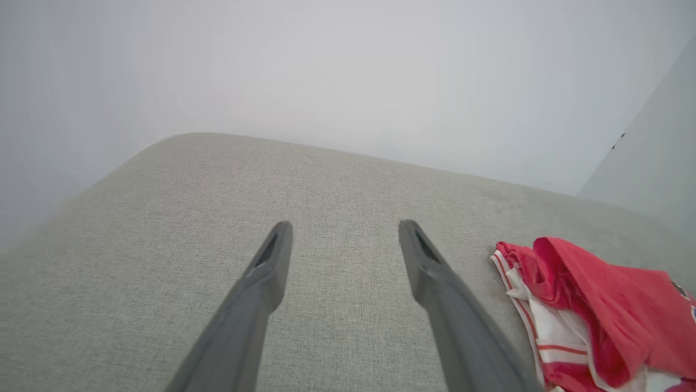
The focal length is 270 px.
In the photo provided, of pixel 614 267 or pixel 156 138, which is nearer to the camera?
pixel 614 267

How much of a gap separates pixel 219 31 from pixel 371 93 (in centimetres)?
33.5

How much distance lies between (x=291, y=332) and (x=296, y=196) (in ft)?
0.564

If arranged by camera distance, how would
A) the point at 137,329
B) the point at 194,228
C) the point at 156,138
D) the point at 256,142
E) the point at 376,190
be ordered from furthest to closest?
the point at 156,138 → the point at 256,142 → the point at 376,190 → the point at 194,228 → the point at 137,329

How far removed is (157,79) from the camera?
0.579m

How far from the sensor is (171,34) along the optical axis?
0.531 m

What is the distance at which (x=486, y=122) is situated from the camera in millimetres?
638

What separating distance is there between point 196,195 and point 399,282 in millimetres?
259

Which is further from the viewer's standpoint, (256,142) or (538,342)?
(256,142)

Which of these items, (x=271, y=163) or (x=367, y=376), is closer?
(x=367, y=376)

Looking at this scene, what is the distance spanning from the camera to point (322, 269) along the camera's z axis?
10.05 inches

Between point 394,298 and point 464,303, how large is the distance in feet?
0.631

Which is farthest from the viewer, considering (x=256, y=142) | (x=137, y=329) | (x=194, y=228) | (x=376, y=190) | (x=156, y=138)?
(x=156, y=138)

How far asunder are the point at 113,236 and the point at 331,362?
244 millimetres

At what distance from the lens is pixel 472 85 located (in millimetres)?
593

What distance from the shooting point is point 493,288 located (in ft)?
0.877

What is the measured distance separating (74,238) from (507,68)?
0.766 meters

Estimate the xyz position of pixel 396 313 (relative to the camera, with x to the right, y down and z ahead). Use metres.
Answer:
(0.043, 0.112, 0.230)

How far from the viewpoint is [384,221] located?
0.326 meters

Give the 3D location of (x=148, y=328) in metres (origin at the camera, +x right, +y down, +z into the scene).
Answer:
(-0.148, 0.107, 0.191)

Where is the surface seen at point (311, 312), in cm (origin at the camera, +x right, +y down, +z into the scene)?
(-2.9, 10.6, 22.0)

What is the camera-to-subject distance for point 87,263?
0.746ft

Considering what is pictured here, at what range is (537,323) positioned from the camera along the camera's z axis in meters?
0.219
